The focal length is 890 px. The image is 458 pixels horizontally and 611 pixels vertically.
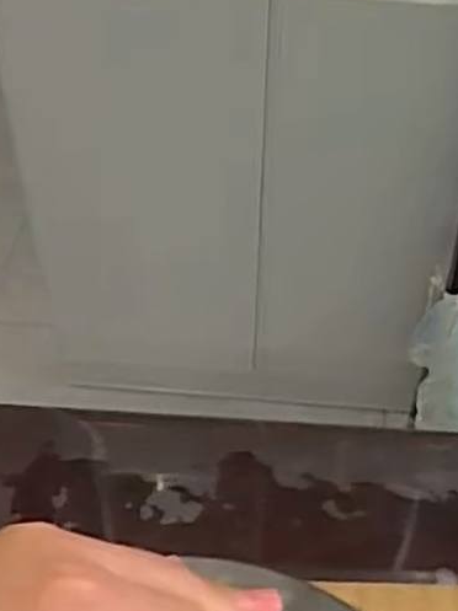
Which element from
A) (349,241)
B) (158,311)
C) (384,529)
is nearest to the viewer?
(384,529)

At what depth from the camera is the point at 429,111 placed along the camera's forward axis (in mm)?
1271

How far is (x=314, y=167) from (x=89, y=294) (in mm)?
509

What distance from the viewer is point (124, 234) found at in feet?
5.16

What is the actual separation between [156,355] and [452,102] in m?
0.74

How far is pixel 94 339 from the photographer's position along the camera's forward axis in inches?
66.98

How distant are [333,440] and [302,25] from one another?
0.69 metres

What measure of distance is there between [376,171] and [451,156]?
4.60 inches

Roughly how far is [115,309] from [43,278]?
18.5 centimetres

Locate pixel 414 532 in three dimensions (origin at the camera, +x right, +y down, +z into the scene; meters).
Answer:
(0.130, 0.160, 0.617)

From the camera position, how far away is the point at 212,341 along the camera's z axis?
1.66 metres

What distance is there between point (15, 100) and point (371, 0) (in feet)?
2.01

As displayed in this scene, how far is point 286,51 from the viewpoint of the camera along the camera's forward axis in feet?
4.01

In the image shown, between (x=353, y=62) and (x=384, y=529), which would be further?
(x=353, y=62)

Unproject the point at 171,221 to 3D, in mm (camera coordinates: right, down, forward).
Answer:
(-99, -145, 1545)

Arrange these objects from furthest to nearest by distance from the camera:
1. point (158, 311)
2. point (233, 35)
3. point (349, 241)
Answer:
point (158, 311)
point (349, 241)
point (233, 35)

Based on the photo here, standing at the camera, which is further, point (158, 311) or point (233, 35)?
point (158, 311)

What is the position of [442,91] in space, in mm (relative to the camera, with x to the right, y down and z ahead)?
(300, -301, 1240)

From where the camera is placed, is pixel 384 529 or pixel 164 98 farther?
pixel 164 98

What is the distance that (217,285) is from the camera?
5.248ft

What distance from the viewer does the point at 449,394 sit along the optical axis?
3.867 feet

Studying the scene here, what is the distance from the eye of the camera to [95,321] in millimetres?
1673

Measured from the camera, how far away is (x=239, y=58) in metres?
1.25
